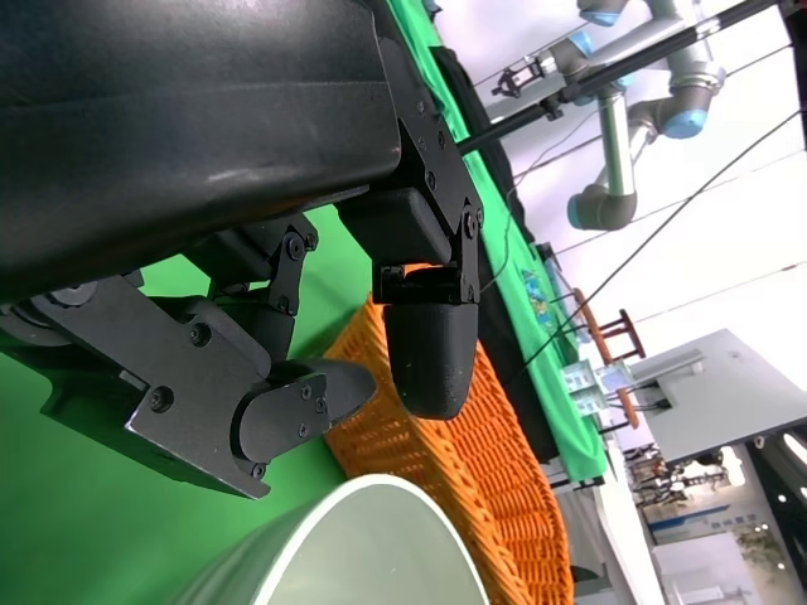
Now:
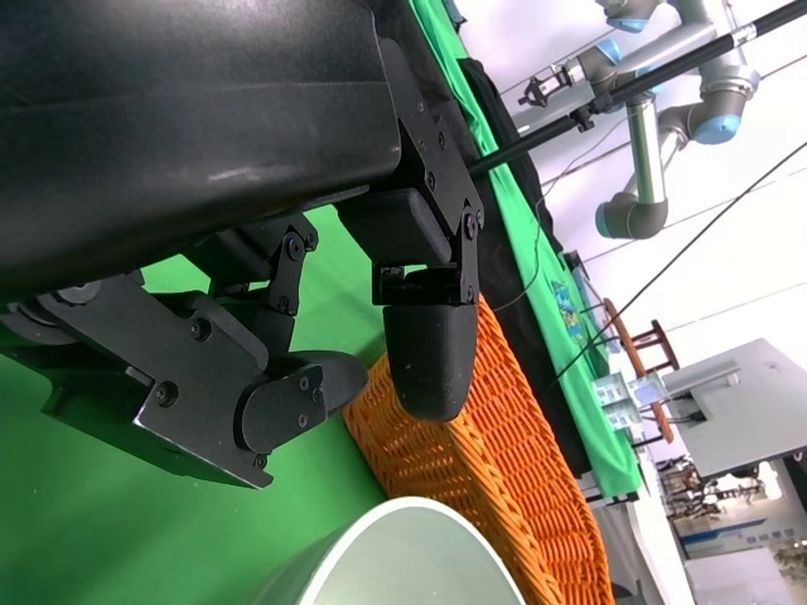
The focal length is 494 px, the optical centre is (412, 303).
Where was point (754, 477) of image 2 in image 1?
[719, 464]
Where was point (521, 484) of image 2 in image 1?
[483, 465]
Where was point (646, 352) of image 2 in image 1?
[613, 340]
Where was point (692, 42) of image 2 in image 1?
[662, 36]
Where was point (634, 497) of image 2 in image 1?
[600, 481]
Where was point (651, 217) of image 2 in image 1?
[620, 209]
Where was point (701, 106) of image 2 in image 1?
[670, 101]
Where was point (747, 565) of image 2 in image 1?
[711, 549]
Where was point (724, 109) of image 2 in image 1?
[692, 103]
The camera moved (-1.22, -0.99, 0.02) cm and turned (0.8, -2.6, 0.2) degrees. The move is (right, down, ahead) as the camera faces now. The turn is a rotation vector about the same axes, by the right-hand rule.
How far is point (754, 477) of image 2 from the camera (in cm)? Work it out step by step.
Same point in image 1: (719, 464)
Lens distortion: small
Without the rotation = (719, 464) rotated by (-0.8, 2.6, -0.2) degrees = (753, 476)
Disparity in x = 753 − 754 = -1 px, too small to triangulate
Estimated depth ≈ 438.7 cm
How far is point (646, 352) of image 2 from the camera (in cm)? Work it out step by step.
Same point in image 1: (613, 340)
Lens distortion: small
Without the rotation = (613, 340) rotated by (-0.8, 2.6, -0.2) degrees = (640, 347)
Disparity in x = 640 − 646 = -6 px, too small to triangulate
Estimated depth ≈ 118.3 cm
